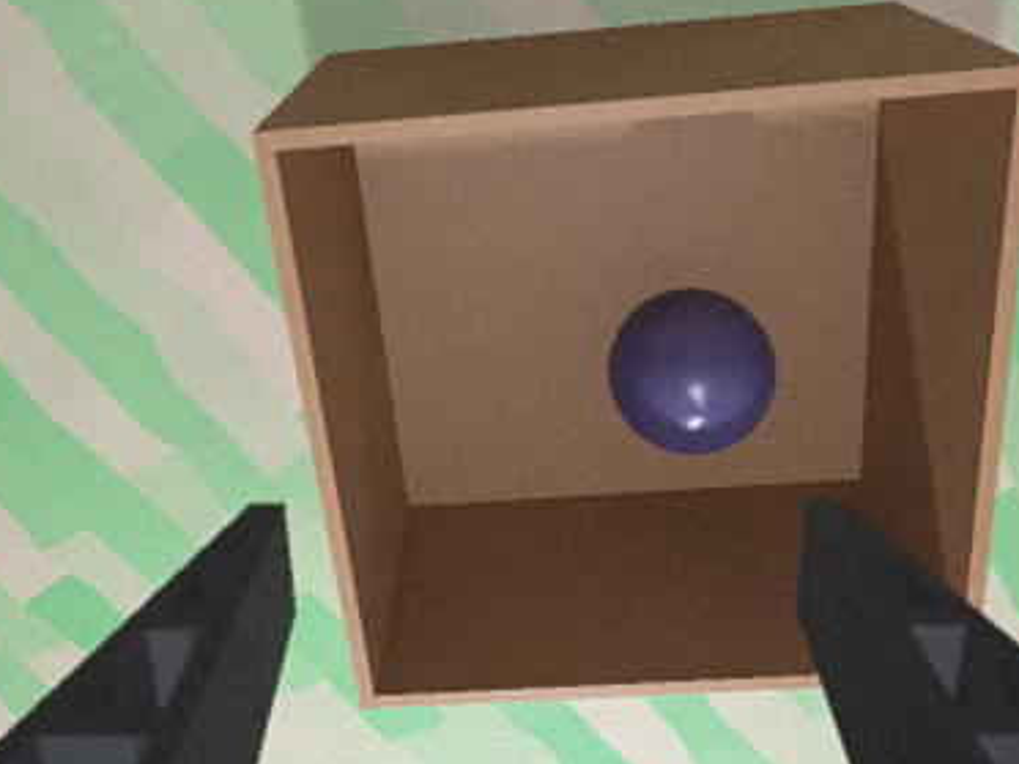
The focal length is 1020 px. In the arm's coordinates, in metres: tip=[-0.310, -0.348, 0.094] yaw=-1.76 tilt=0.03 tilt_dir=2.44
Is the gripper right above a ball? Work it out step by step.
Ball: pixel (691, 371)
Going straight down, the gripper lands at: (535, 151)
Error right in the image ≈ 0.037 m
Error up in the image ≈ -0.043 m
Image right, in the arm's axes = (cos(yaw), sin(yaw)) = (cos(-1.76), sin(-1.76)) = (-0.188, -0.982)
Image up, in the arm's axes = (-sin(yaw), cos(yaw)) = (0.982, -0.188)
Move = error right × image right + error up × image up = 0.037 × (-0.188, -0.982) + (-0.043) × (0.982, -0.188) = (-0.049, -0.028) m
Goal = tip + move = (-0.310, -0.348) + (-0.049, -0.028) = (-0.359, -0.376) m
Distance to move = √((-0.049)² + (-0.028)²) = 0.056 m
Lined up (within 0.02 m)? 0.056 ≥ 0.02, so no
